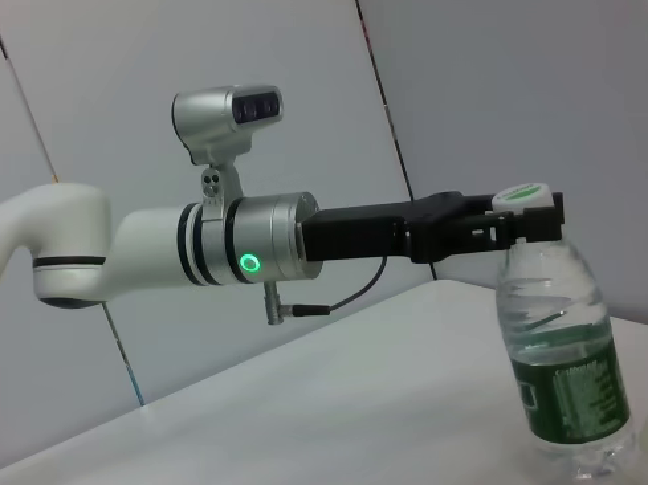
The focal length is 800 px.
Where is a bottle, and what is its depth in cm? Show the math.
Pixel: (550, 305)
Edges: (532, 243), (599, 477)
Apparent span = sqrt((599 - 532)**2 + (477 - 243)**2) = 243 px
Physical span ~ 15.2 cm
Depth = focal length * physical span / apparent span = 800 * 15.2 / 243 = 50.0 cm
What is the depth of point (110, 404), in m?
0.899
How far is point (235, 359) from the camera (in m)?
0.943
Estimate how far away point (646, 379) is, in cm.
62.5
